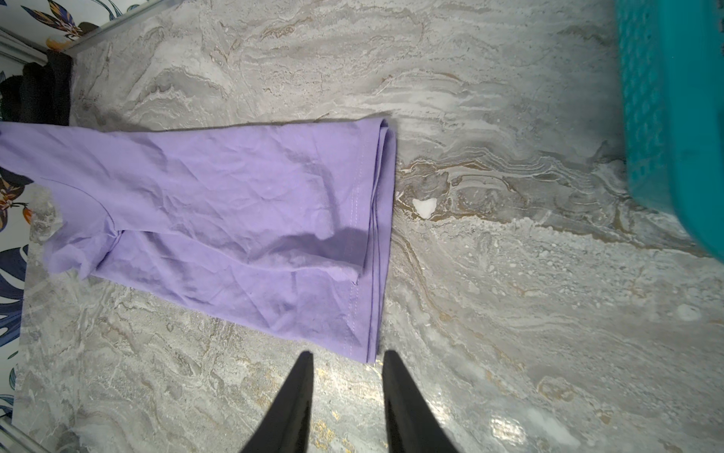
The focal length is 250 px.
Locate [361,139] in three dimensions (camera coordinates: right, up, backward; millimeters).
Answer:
(10, 77, -256)

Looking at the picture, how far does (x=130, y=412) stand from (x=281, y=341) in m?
0.298

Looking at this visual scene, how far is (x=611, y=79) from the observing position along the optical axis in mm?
187

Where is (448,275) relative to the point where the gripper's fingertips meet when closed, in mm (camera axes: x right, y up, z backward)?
(85, 7, -126)

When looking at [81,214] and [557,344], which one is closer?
[557,344]

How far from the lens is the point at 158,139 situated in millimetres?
378

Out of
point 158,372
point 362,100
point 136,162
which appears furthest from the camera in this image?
point 136,162

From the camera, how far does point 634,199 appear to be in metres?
0.171

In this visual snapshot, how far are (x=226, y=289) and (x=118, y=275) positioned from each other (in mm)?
214

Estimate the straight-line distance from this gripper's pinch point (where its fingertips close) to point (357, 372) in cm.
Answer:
17.4

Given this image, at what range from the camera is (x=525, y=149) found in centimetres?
20.5

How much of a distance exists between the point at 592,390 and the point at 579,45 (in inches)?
9.43

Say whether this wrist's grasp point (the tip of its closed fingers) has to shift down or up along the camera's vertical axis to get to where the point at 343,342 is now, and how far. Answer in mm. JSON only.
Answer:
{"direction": "down", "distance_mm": 62}

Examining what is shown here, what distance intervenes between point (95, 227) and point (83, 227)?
0.090 ft

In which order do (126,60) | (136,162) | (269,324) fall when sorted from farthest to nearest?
(126,60) > (136,162) > (269,324)

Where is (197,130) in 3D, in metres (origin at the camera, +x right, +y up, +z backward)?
(-0.214, 0.118, -0.353)

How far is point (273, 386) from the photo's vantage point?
28.1 centimetres

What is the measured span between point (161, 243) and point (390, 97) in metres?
0.360

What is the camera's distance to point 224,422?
11.99 inches

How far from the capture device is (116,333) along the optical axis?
397 millimetres

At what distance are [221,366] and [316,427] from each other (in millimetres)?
137

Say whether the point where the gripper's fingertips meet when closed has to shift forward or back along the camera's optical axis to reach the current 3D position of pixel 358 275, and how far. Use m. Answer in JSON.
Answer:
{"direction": "forward", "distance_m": 0.147}

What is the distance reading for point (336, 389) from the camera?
25.4cm

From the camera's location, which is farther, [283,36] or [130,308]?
[130,308]

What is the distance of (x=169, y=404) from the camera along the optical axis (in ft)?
1.124

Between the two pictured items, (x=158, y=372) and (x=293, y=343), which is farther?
(x=158, y=372)

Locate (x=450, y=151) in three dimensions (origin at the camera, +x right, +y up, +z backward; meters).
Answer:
(0.089, 0.058, -0.227)
